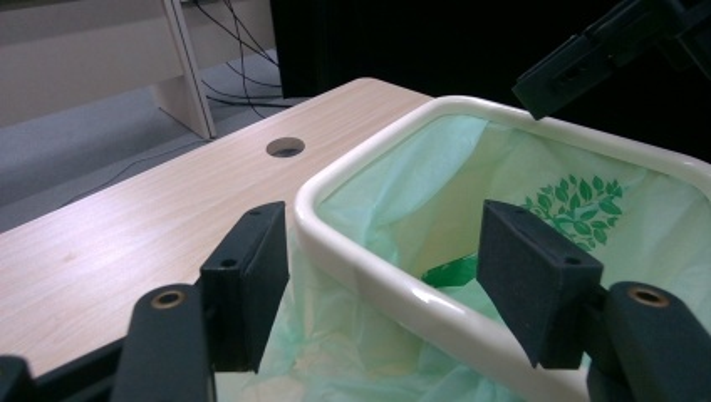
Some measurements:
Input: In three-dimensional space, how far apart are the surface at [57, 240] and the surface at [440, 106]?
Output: 37.1 centimeters
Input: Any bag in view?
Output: Yes
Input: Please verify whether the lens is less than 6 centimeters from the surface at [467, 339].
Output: No
